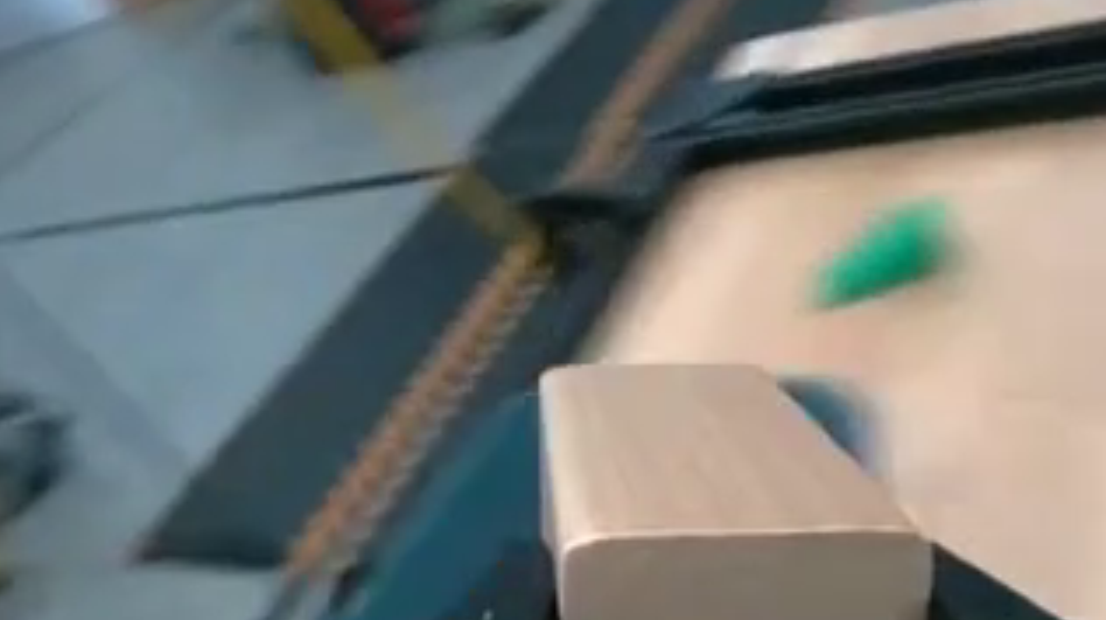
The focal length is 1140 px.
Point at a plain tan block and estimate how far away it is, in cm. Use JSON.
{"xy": [729, 607], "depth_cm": 8.9}
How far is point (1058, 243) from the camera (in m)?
0.504
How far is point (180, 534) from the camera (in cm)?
223.7
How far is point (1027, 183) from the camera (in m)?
0.550
